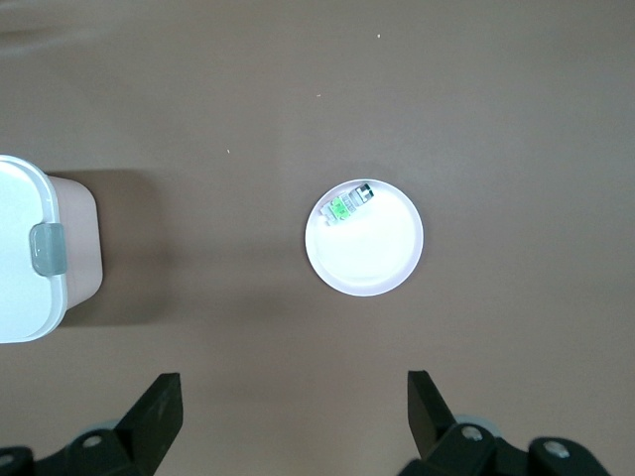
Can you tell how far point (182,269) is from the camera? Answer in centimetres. 63.0 centimetres
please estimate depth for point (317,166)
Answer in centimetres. 60.9 centimetres
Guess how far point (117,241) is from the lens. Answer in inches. 24.7 inches
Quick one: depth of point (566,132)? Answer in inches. 23.4 inches
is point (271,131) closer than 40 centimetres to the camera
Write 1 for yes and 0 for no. 0
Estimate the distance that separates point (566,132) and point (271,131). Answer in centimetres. 46.1 centimetres
